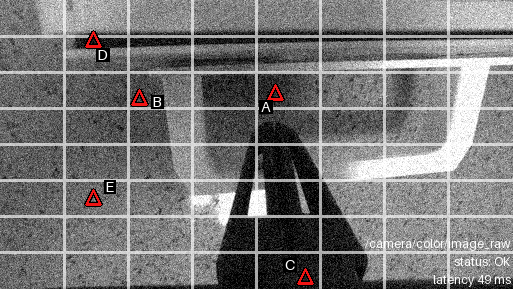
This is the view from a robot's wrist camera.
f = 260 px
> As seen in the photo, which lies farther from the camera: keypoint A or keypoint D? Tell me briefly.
Probably keypoint A.
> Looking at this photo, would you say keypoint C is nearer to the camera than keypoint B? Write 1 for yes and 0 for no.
1
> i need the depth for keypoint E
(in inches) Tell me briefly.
Somewhere near 5.8 in.
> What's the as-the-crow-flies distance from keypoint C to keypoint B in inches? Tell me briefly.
About 4.8 in.
